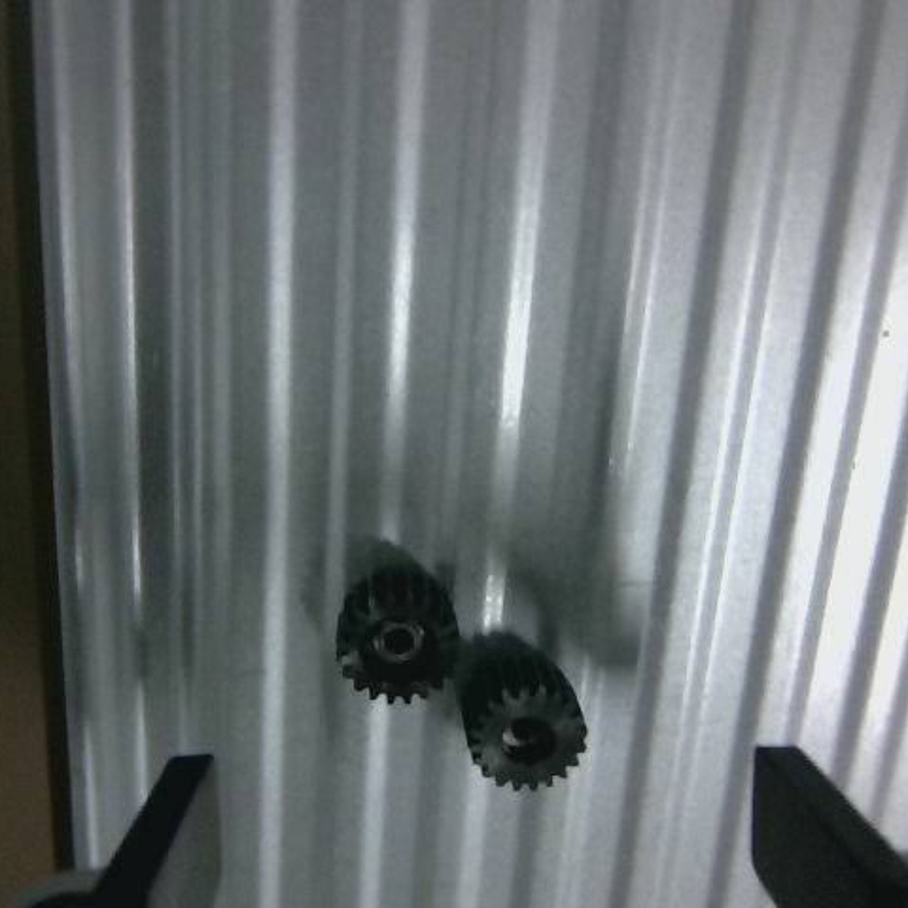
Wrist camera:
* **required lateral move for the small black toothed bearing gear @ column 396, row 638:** left
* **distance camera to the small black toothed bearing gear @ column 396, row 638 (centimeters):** 15.4
